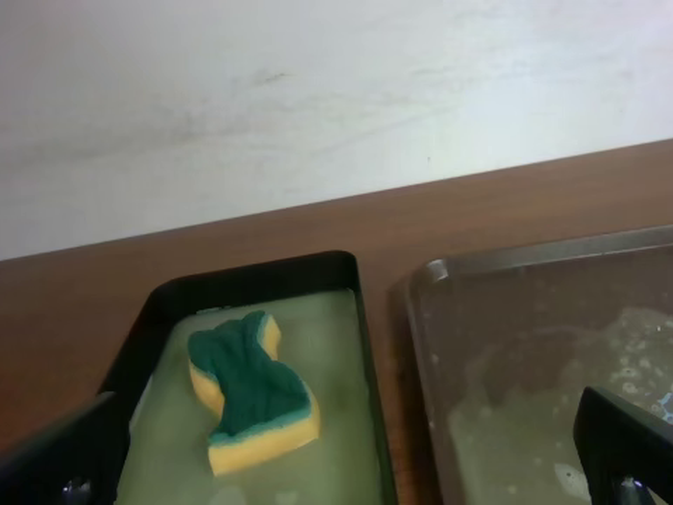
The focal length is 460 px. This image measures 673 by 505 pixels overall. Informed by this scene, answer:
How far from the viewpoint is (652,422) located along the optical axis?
0.241ft

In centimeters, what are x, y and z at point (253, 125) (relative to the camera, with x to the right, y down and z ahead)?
(-10.5, -16.1, 58.0)

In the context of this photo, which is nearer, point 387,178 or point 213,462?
point 213,462

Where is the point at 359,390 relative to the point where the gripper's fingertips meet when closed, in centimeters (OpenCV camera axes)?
(1.4, 6.3, 22.4)

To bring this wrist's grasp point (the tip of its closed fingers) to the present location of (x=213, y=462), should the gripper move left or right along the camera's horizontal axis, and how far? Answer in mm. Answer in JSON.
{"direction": "left", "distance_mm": 76}

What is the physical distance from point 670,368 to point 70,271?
632mm

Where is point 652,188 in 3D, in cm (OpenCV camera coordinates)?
(36.2, -7.3, 50.3)

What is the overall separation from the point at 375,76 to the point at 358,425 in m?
0.422

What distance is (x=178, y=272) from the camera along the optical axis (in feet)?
1.741

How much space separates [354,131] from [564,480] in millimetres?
459

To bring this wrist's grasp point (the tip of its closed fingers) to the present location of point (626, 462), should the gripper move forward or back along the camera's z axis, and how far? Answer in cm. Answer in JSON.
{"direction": "back", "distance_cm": 1.8}

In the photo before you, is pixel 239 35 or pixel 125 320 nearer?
pixel 125 320

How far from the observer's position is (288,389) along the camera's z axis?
293 millimetres

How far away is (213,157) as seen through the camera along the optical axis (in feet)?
1.960

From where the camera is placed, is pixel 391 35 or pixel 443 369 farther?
pixel 391 35

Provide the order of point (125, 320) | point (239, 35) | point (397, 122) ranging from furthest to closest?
1. point (397, 122)
2. point (239, 35)
3. point (125, 320)

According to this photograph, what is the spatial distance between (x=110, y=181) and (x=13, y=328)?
0.215 metres

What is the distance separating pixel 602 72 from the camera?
567 millimetres

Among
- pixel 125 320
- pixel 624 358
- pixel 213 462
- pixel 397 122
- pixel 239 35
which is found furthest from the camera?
pixel 397 122

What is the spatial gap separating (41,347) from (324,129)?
0.393 metres

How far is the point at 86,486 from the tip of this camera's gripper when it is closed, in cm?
5.0

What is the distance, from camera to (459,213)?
0.532 meters

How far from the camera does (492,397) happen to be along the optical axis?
0.295 meters

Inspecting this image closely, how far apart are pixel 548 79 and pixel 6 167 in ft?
2.301

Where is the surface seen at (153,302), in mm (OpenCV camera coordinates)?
(-161, 44, 408)

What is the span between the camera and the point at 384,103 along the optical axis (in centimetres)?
57.4

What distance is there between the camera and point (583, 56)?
55.6 cm
